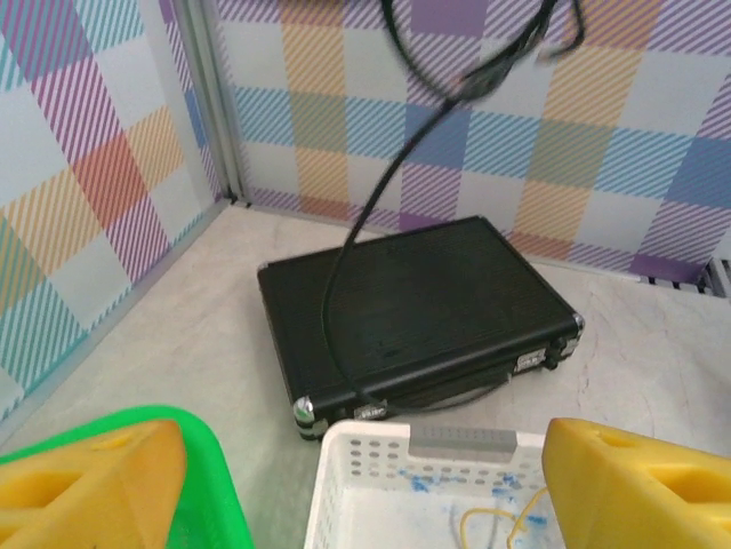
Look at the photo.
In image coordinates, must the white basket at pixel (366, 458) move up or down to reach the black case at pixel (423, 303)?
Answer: Up
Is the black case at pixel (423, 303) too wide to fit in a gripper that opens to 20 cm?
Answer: Yes
